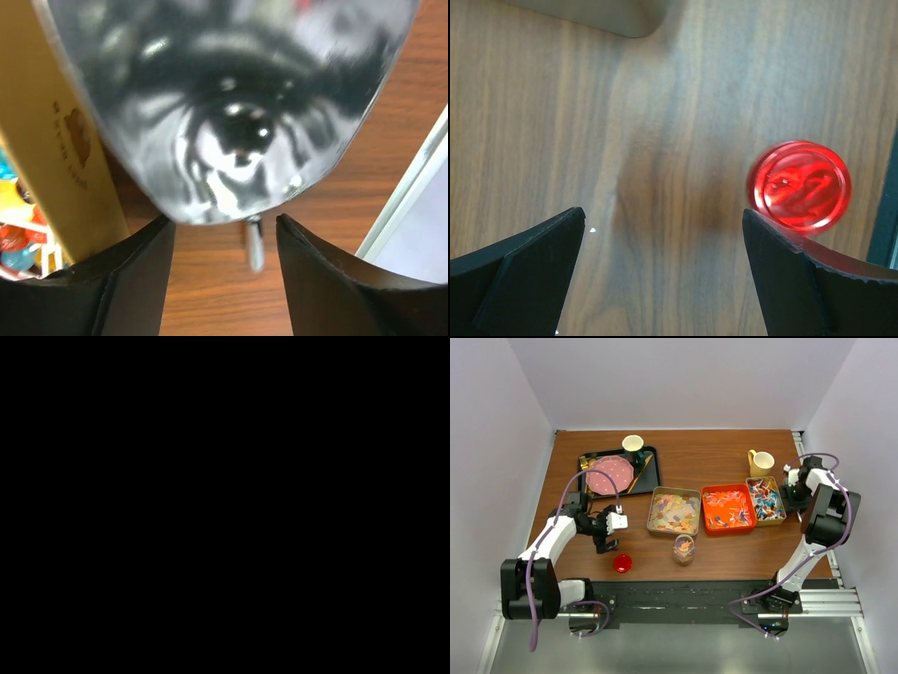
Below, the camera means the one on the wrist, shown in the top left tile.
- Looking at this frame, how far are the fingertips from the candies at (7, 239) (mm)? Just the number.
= 100
